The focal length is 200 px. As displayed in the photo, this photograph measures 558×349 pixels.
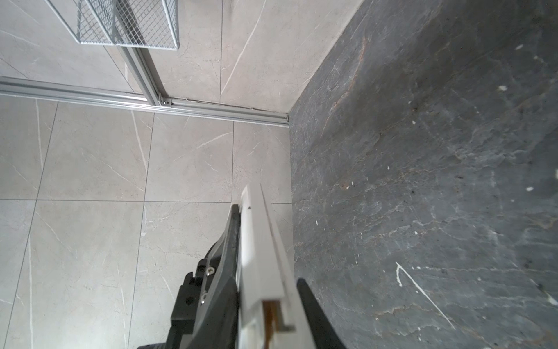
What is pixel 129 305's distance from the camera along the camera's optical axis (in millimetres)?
512

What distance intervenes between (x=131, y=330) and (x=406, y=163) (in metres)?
0.699

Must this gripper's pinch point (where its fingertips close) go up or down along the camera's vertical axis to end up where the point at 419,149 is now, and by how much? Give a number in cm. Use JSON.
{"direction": "up", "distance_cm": 7.7}

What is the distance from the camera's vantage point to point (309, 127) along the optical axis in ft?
1.603

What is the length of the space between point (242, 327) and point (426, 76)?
27.7cm

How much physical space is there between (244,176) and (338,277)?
0.400 metres

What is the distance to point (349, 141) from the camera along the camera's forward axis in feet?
1.094

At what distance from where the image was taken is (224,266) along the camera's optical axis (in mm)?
117

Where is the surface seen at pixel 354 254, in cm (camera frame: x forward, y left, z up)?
(31.1, -13.9, -11.9)

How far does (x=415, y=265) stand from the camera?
216mm

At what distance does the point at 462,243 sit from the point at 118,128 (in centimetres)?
77.3

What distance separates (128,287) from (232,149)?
0.462 meters

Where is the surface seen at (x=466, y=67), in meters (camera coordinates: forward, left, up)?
(0.178, -0.182, 0.092)

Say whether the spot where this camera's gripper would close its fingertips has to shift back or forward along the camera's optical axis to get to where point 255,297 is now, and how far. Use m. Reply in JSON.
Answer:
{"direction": "back", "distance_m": 0.030}

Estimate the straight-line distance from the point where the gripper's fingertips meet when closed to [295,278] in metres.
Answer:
0.496

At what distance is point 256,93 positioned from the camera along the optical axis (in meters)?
0.595

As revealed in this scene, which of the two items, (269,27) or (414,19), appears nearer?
(414,19)

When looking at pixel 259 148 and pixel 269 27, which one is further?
pixel 259 148

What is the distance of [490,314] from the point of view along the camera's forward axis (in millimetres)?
156

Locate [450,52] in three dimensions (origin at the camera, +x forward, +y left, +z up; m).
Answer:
(0.191, -0.180, 0.113)

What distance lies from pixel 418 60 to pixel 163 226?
641mm

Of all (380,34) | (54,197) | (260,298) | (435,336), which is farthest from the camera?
(54,197)

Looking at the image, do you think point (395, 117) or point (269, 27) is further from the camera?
point (269, 27)

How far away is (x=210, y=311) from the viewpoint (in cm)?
7.2

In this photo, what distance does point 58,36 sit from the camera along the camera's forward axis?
0.400 metres

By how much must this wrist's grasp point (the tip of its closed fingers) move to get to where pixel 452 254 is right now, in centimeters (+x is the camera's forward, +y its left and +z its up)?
(8.8, -17.5, -1.9)

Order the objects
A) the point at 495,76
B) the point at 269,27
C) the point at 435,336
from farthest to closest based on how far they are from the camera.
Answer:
the point at 269,27
the point at 435,336
the point at 495,76
